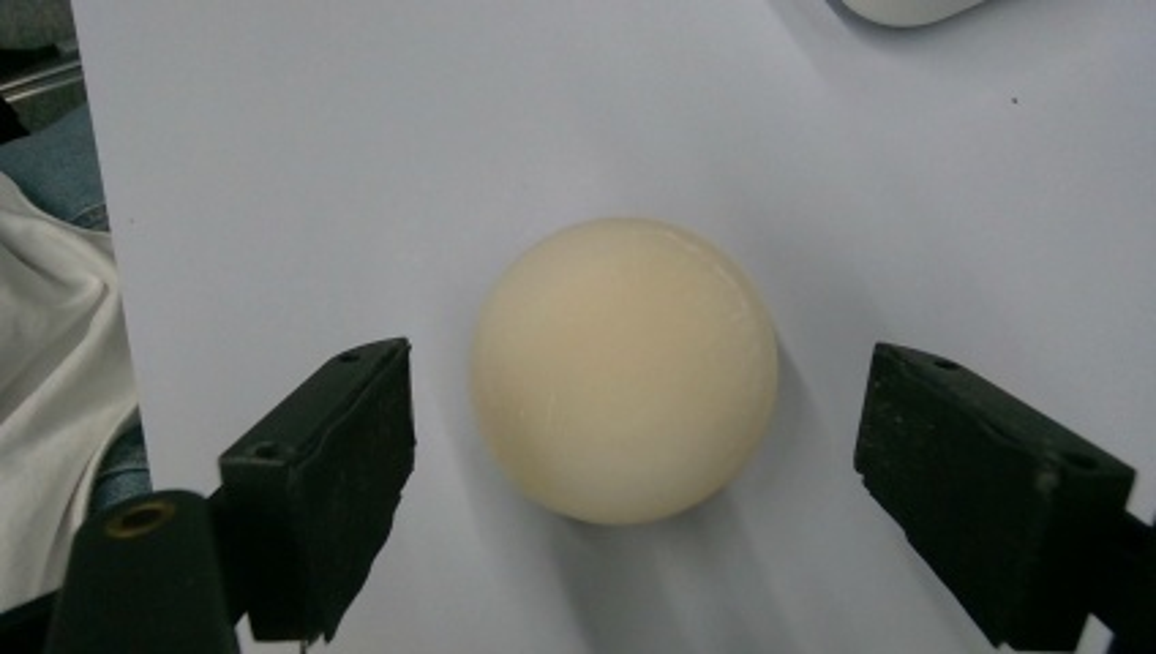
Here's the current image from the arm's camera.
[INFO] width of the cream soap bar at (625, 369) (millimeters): 62
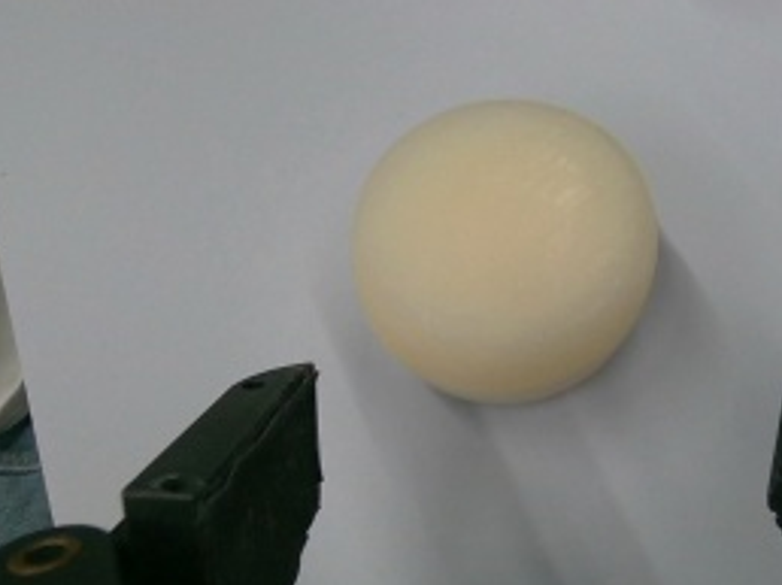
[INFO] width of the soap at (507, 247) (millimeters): 61
